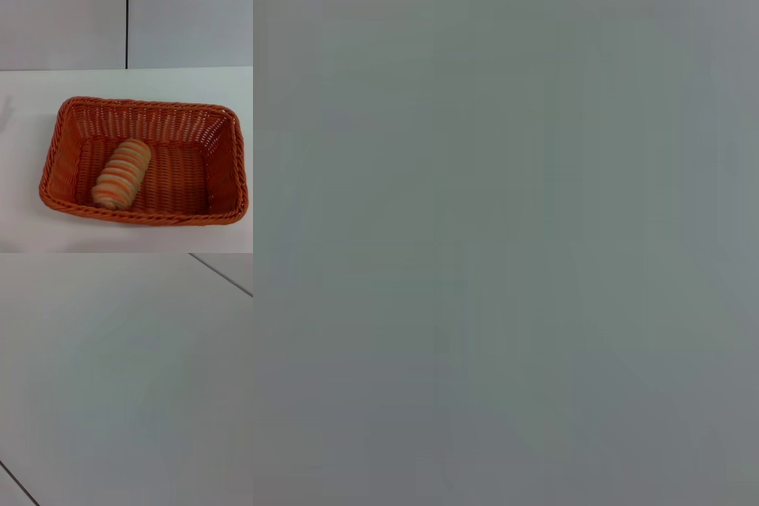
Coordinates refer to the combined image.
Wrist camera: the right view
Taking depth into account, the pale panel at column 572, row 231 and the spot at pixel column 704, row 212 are 2.6 inches apart.
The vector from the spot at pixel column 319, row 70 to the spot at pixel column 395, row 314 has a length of 4.5 inches.
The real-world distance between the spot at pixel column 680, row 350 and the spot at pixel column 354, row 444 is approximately 5.6 inches.
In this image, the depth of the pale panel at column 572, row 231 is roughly 17.6 inches.
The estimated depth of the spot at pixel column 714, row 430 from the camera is 16.8 inches.
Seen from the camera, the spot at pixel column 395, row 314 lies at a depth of 15.9 inches.
